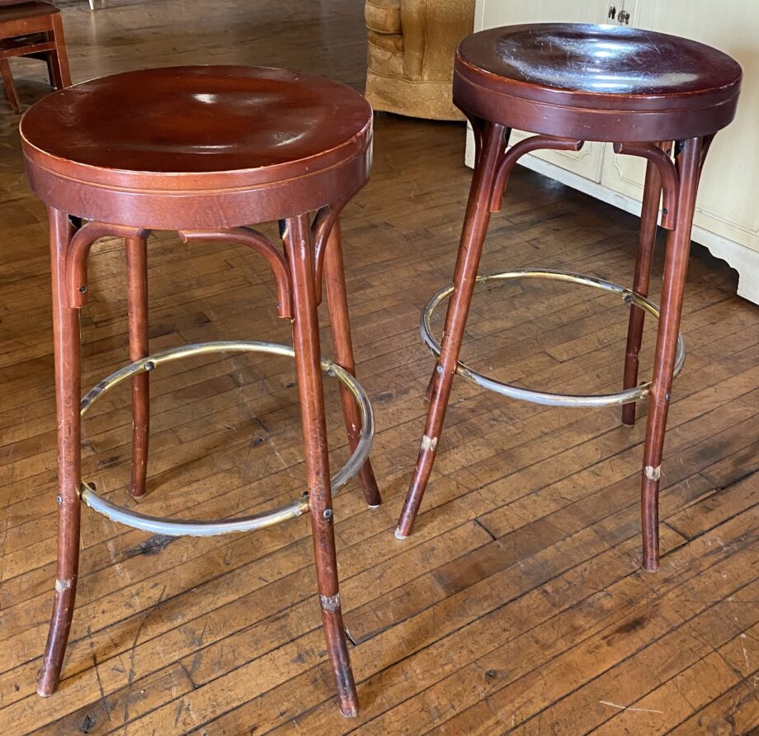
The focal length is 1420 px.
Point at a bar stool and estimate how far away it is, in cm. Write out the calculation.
Pixel: (204, 195)
Opposite edges: (194, 71), (347, 714)
Size in pixels = sqrt((347 - 194)^2 + (714 - 71)^2) = 661 px
Real size: about 72.5 cm
Distance from the camera = focal length * real size / size in pixels = 1420 * 72.5 / 661 = 155.7 cm
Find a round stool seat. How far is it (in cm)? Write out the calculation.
Pixel: (196, 145)
Opposite edges: (25, 150), (370, 140)
Size in pixels = sqrt((370 - 25)^2 + (150 - 140)^2) = 345 px
Real size: about 36.5 cm
Distance from the camera = focal length * real size / size in pixels = 1420 * 36.5 / 345 = 150.2 cm
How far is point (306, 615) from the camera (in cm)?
189.2
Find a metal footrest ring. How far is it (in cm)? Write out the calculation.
Pixel: (241, 521)
Opposite edges: (82, 482), (372, 415)
Size in pixels = sqrt((372 - 82)^2 + (482 - 415)^2) = 298 px
Real size: about 36.2 cm
Distance from the camera = focal length * real size / size in pixels = 1420 * 36.2 / 298 = 172.5 cm
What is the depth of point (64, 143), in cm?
148.4
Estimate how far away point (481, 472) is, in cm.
218.3
